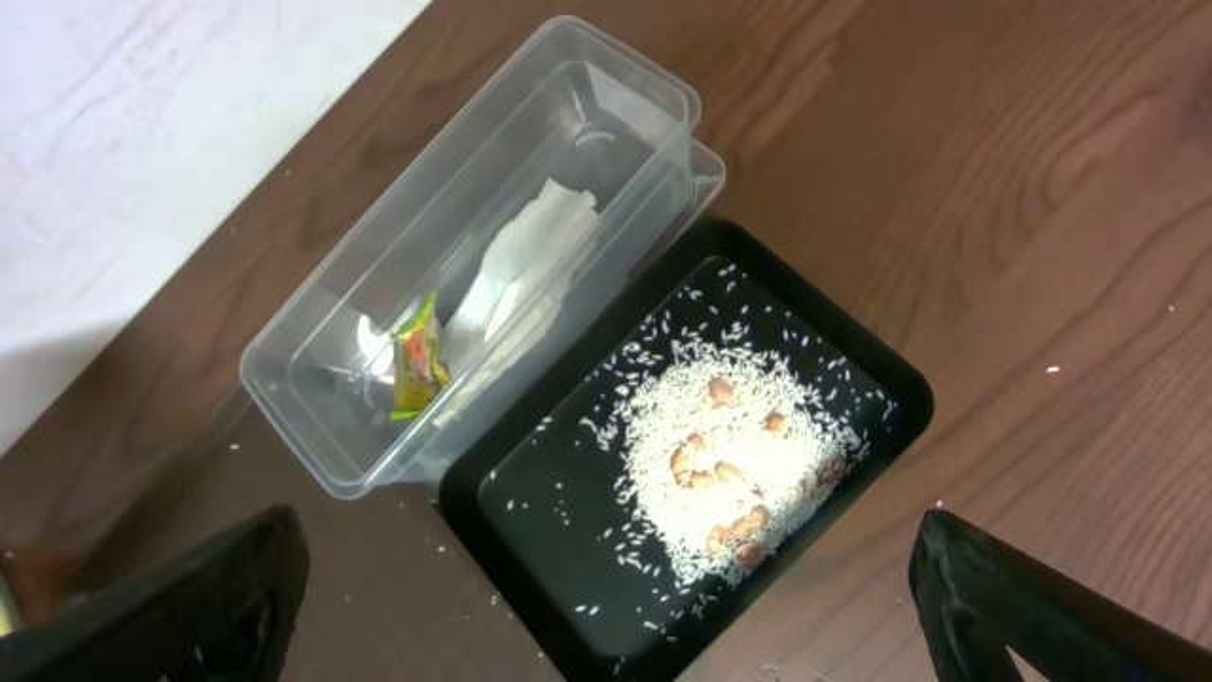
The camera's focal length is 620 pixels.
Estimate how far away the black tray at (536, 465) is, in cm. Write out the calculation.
Real size ≈ 28.6 cm
Opposite edges: (519, 616), (831, 303)
Size in the image = sqrt((831 - 519)^2 + (616 - 303)^2) = 442 px
Depth = focal length * real size / size in the image = 620 * 28.6 / 442 = 40.1 cm
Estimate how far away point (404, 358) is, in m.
0.439
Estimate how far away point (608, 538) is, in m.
0.404
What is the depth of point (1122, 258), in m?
0.375
